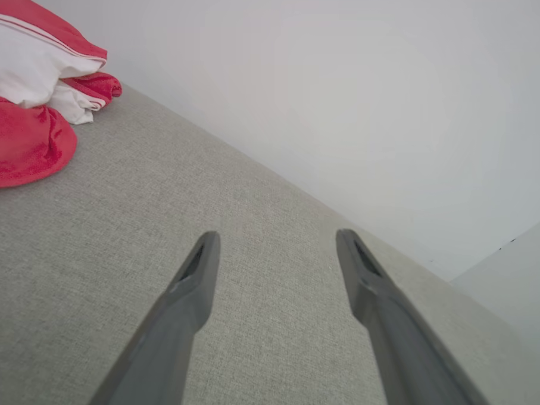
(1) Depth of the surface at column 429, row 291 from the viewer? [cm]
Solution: 44.4 cm
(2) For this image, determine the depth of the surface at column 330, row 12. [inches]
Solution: 18.5 in
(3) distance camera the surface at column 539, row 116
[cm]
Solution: 54.0 cm
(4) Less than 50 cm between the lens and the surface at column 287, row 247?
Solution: yep
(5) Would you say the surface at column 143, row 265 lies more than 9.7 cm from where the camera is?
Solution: yep
